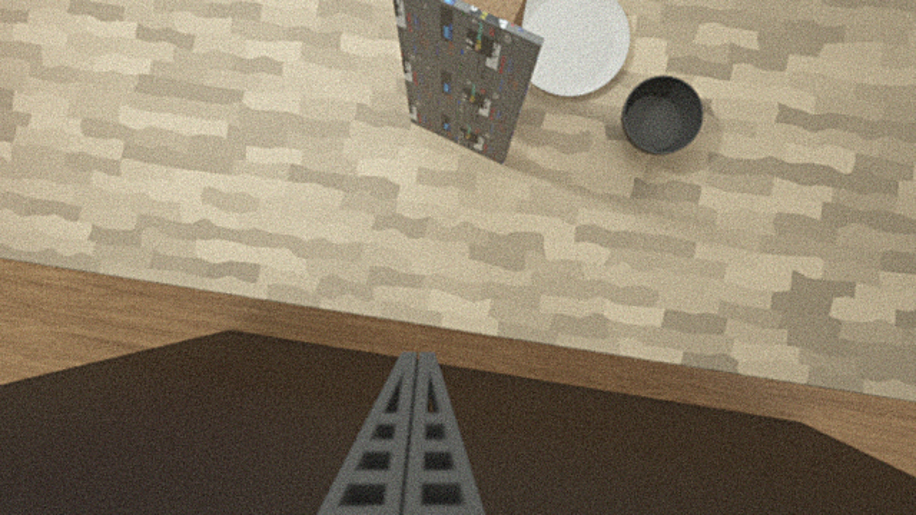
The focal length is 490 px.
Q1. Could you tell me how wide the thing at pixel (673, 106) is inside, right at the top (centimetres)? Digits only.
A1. 8.8

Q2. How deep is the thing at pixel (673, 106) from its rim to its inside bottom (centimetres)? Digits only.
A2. 3.4

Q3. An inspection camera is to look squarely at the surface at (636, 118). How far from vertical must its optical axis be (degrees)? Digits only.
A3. 0

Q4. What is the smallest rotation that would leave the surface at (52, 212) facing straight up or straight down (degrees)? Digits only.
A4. 0

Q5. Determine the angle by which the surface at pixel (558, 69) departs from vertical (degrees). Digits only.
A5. 90

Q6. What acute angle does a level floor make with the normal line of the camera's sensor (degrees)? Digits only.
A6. 87

